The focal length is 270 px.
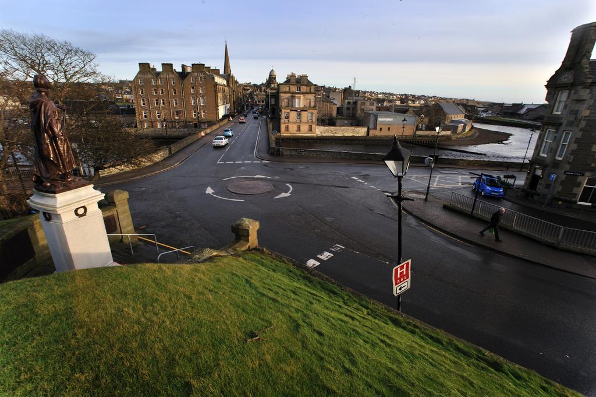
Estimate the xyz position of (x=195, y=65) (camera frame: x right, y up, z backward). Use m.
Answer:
(-24.74, 32.28, -66.00)

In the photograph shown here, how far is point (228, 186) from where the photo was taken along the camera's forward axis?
20.6 metres

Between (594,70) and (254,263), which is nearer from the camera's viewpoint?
(254,263)

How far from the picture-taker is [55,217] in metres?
5.77

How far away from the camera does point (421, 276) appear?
1034cm

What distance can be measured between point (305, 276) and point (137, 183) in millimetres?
18482

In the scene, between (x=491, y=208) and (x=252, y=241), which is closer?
(x=252, y=241)

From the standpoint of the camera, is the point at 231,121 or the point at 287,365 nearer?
the point at 287,365

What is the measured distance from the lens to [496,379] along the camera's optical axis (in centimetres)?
536

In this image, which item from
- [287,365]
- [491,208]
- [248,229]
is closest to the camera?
[287,365]

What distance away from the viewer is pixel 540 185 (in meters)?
19.4

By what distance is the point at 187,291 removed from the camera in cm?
539

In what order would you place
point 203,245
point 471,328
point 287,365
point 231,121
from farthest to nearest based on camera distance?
point 231,121 → point 203,245 → point 471,328 → point 287,365

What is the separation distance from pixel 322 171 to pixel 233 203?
1226cm

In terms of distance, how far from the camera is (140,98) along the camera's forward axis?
65.4 metres

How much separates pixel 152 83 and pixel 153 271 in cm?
7288

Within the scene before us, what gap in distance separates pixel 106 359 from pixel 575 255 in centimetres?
1769

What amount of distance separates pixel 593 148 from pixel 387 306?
19034 mm

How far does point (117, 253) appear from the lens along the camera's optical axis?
389 inches

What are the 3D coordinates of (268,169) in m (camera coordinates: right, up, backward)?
(-2.98, 2.89, -27.08)

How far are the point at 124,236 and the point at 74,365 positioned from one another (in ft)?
29.7

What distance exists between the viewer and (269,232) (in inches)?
527

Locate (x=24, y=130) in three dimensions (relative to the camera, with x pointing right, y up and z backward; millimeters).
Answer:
(-13009, 3207, -12945)
